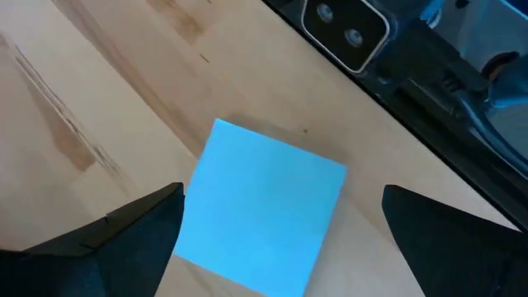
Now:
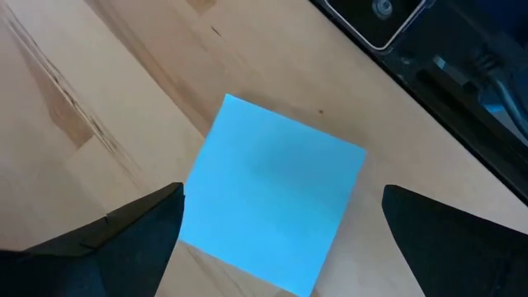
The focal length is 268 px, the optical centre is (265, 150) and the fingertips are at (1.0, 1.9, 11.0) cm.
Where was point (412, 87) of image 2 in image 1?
[390, 104]
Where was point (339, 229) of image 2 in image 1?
[324, 240]
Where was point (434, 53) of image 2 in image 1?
[406, 74]
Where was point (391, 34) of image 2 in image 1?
[364, 60]
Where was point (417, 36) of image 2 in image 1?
[389, 60]
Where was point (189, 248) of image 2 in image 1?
[187, 264]
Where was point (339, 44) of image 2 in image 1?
[321, 68]
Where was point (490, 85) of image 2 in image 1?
[456, 103]
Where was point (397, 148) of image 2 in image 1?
[377, 163]
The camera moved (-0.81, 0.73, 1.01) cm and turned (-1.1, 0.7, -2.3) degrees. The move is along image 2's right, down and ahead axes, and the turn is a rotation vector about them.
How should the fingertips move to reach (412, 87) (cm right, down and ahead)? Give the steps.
Same point in image 1: (390, 104)
Lens distortion: small
Without the rotation = (390, 104) rotated by (1.1, -0.7, 2.3) degrees = (388, 104)
Parallax in x = 388 − 412 = -24 px
Pixels from centre = 388 − 265 = 123 px
Depth = (focal length × move right − pixels from centre × move ahead) ÷ parallax = (268 × (-0.81) − 123 × 1.01) ÷ (-24) = (-217.08 − 124.23) ÷ (-24) = -341.31 ÷ (-24) = 14.2 cm
Right of the camera = (x − centre x) × depth ÷ focal length = (412 − 265) × 14.2 ÷ 268 = 7.8 cm
Down from the camera = (y − centre y) × depth ÷ focal length = (87 − 150) × 14.2 ÷ 268 = -3.3 cm
From the fingertips = (right, down, depth) − fingertips = (7.8, -3.3, 14.2) − (1.0, 1.9, 11.0) = (6.8, -5.2, 3.2) cm
Between the fingers? no
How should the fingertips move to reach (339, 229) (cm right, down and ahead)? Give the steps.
Same point in image 1: (324, 240)
Lens distortion: small
Without the rotation = (324, 240) rotated by (1.1, -0.7, 2.3) degrees = (317, 236)
Parallax in x = 317 − 339 = -22 px
Pixels from centre = 317 − 265 = 52 px
Depth = (focal length × move right − pixels from centre × move ahead) ÷ parallax = (268 × (-0.81) − 52 × 1.01) ÷ (-22) = (-217.08 − 52.52) ÷ (-22) = -269.6 ÷ (-22) = 12.3 cm
Right of the camera = (x − centre x) × depth ÷ focal length = (339 − 265) × 12.3 ÷ 268 = 3.4 cm
Down from the camera = (y − centre y) × depth ÷ focal length = (229 − 150) × 12.3 ÷ 268 = 3.6 cm
From the fingertips = (right, down, depth) − fingertips = (3.4, 3.6, 12.3) − (1.0, 1.9, 11.0) = (2.4, 1.7, 1.3) cm
Between the fingers? no
